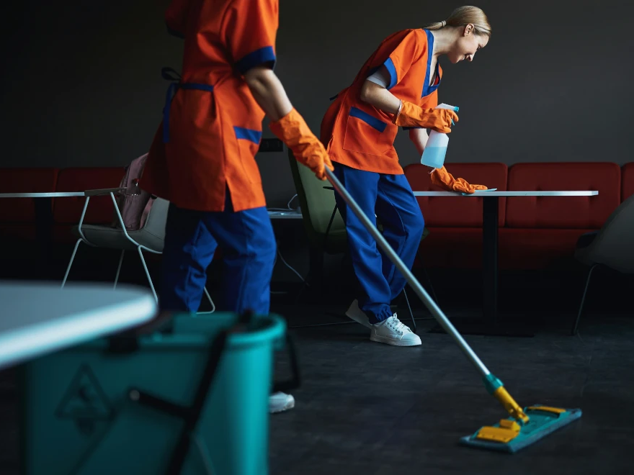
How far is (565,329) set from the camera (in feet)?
9.77

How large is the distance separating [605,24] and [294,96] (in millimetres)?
2061

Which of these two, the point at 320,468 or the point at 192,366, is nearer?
the point at 192,366

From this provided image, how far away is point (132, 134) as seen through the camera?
5.19 m

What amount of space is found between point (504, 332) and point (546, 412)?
1217 millimetres

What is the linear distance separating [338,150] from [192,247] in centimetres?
104

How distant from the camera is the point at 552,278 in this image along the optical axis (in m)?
4.21

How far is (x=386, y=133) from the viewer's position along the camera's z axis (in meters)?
2.66

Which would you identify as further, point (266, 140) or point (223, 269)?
point (266, 140)

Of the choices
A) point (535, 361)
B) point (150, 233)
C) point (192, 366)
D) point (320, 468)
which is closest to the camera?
point (192, 366)

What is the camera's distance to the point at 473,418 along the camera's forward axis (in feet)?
5.57

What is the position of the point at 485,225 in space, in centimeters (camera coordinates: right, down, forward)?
(71, -5, 289)

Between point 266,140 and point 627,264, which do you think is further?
point 266,140

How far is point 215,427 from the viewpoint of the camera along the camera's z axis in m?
0.92

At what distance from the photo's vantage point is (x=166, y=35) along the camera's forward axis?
5.12 m

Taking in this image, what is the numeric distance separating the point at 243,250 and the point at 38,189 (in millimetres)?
3854

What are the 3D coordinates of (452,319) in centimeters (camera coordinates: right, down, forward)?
(63, 38, 321)

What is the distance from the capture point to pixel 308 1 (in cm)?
479

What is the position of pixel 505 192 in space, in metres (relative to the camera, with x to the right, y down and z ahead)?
(0.71, -0.17, 2.60)

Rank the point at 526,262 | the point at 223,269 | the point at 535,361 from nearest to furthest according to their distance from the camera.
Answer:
1. the point at 223,269
2. the point at 535,361
3. the point at 526,262

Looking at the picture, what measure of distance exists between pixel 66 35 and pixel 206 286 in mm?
2375

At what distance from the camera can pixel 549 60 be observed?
4395 millimetres

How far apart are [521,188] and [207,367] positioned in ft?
11.6
